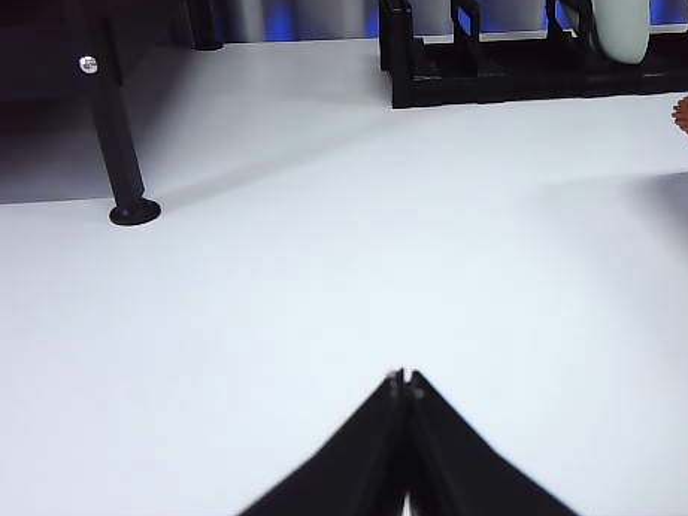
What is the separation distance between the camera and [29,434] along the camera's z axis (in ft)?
0.895

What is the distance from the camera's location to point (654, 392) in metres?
0.268

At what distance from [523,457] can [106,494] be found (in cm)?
14.9

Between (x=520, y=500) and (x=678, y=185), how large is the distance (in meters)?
0.395

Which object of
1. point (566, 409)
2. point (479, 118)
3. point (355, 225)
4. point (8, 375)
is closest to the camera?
point (566, 409)

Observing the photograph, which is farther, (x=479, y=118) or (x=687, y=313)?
(x=479, y=118)

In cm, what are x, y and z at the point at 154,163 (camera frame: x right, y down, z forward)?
(-13.0, -6.5, 48.3)

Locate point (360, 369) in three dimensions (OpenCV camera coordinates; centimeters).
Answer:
(0.7, 4.8, 29.1)

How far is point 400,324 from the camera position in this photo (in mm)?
315

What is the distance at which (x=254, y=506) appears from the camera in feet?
0.275

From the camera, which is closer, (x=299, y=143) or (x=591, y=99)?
(x=299, y=143)

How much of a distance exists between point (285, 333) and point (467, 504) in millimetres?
238

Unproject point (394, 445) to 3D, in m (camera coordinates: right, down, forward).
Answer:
(0.008, 0.029, 0.104)

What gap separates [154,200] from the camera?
1.417 ft

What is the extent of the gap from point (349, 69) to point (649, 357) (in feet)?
1.469

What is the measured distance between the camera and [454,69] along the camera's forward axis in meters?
0.573

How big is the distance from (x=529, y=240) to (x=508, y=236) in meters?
0.012

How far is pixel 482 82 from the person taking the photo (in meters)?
0.552

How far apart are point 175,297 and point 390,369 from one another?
12.0 centimetres

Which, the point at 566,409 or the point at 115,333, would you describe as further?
the point at 115,333

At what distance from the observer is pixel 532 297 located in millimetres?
327

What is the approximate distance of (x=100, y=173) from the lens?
1.545 feet

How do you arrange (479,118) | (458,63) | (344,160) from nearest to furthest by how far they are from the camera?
(344,160) < (479,118) < (458,63)
